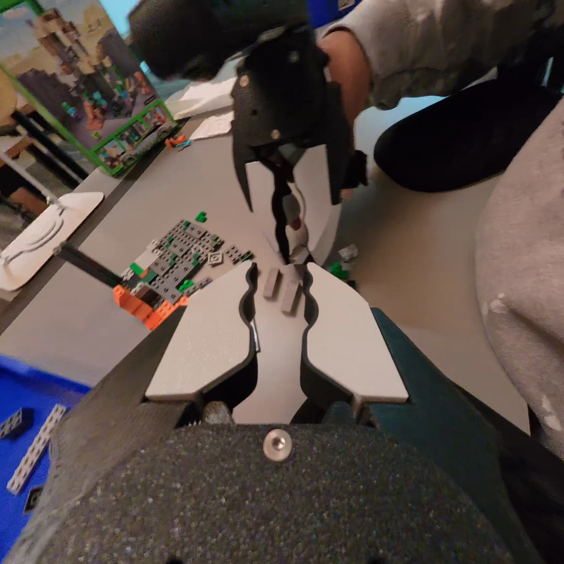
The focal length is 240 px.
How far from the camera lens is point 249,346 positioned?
7.6 cm

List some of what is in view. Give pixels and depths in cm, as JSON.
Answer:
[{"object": "printed box", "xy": [82, 82], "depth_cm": 41.6}, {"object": "blue bin", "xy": [27, 402], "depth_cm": 24.9}]

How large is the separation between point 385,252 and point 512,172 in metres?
0.105

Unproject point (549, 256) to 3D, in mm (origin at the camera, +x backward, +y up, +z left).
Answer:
(-132, 14, -149)

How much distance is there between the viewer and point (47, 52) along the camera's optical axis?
37.6 cm

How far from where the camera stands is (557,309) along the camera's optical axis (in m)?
0.123

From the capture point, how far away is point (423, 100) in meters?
0.329

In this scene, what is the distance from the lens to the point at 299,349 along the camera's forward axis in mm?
198

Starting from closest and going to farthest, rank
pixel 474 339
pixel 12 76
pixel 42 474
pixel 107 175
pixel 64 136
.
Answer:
pixel 474 339
pixel 42 474
pixel 12 76
pixel 64 136
pixel 107 175

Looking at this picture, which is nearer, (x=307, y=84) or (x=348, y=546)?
(x=348, y=546)

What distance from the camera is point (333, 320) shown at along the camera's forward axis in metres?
0.087

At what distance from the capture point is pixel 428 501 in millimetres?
42

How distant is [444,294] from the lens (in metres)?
0.188

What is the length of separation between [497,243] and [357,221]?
0.116 meters

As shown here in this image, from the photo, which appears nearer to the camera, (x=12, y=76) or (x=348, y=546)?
(x=348, y=546)

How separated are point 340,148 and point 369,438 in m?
0.163

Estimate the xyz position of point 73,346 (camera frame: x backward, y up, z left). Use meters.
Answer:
(-0.275, -0.075, 0.242)

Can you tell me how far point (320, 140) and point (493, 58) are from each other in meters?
0.233
